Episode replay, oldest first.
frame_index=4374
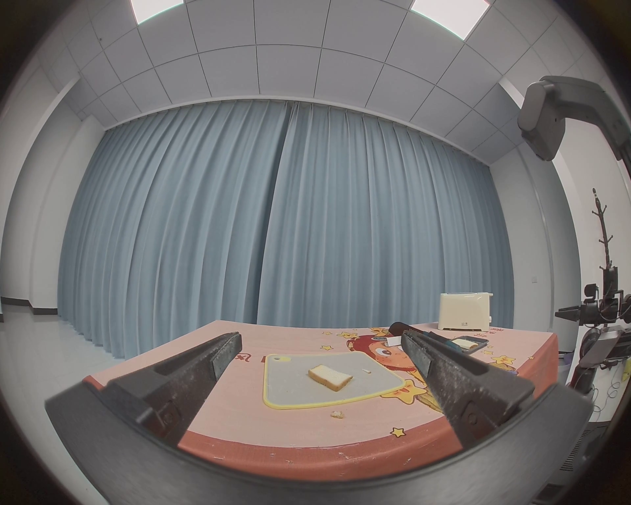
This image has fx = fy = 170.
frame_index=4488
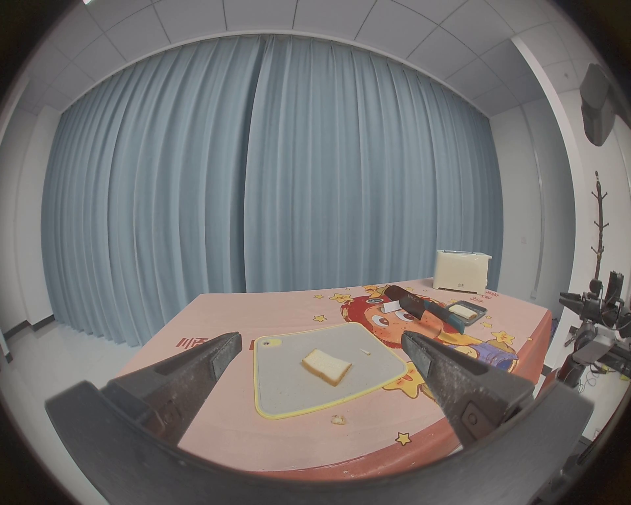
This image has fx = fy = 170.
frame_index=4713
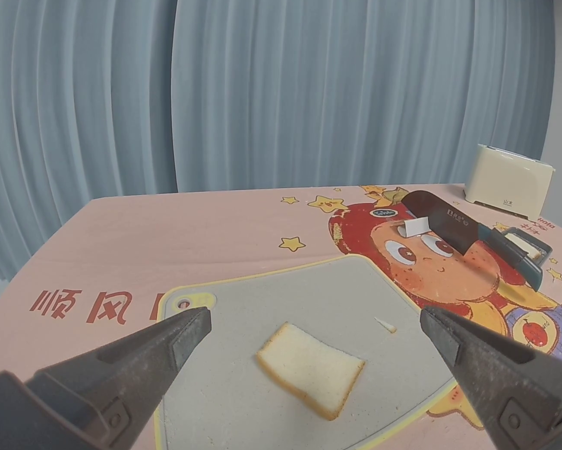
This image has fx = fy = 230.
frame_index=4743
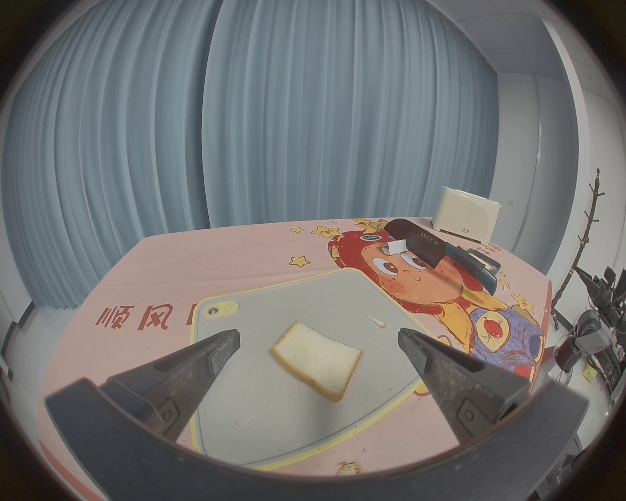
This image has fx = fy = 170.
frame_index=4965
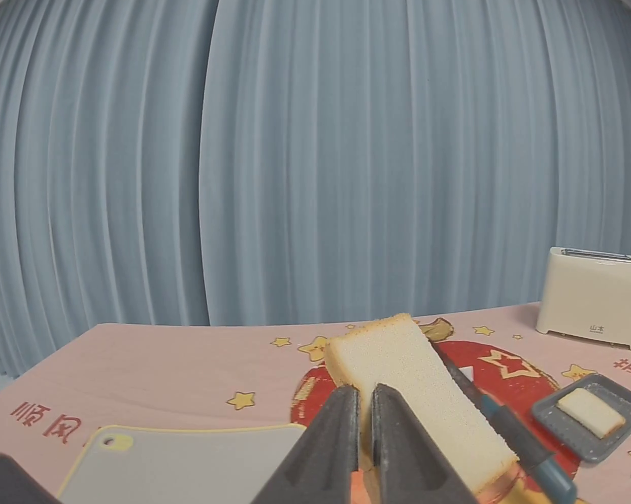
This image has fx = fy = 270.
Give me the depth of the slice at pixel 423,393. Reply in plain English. The distance between the lens and the slice at pixel 423,393 is 7.7 centimetres.
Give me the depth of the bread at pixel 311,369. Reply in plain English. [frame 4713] Relative to the camera, the bread at pixel 311,369 sits at a depth of 15.4 centimetres.
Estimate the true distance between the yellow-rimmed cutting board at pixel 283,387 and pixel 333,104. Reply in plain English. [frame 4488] The distance of the yellow-rimmed cutting board at pixel 283,387 from pixel 333,104 is about 158.4 centimetres.
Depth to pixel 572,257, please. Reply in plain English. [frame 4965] The z-distance from the camera to pixel 572,257 is 33.1 centimetres.
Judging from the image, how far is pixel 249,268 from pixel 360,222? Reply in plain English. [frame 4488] The real-world distance between pixel 249,268 and pixel 360,222 is approximately 80.8 centimetres.
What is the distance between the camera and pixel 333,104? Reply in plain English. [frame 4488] Judging by eye, pixel 333,104 is 105.1 centimetres from the camera.
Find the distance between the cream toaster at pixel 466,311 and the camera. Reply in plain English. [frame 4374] The distance from the camera to the cream toaster at pixel 466,311 is 54.1 centimetres.
